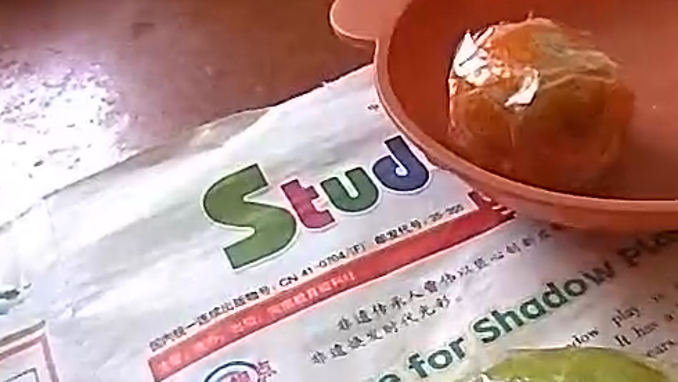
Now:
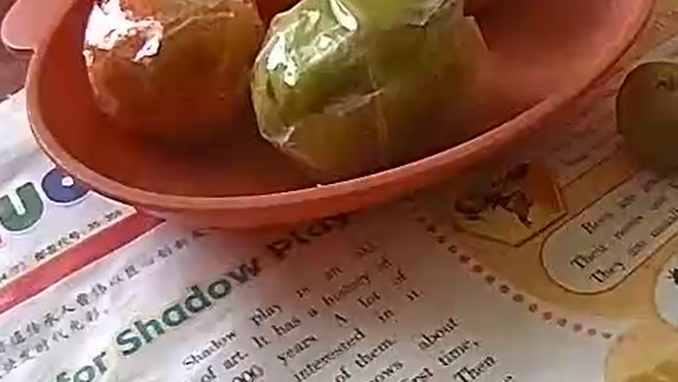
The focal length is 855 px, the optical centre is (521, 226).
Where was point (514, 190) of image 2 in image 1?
out of view
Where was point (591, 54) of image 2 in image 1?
out of view
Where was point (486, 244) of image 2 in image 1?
out of view
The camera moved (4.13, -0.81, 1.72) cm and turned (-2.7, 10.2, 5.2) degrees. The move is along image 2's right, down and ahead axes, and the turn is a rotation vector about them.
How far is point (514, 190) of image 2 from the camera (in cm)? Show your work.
Match in image 1: out of view, so can't triangulate
Depth: about 18.6 cm
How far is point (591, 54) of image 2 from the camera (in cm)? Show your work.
Match in image 1: out of view, so can't triangulate
Depth: about 19.8 cm
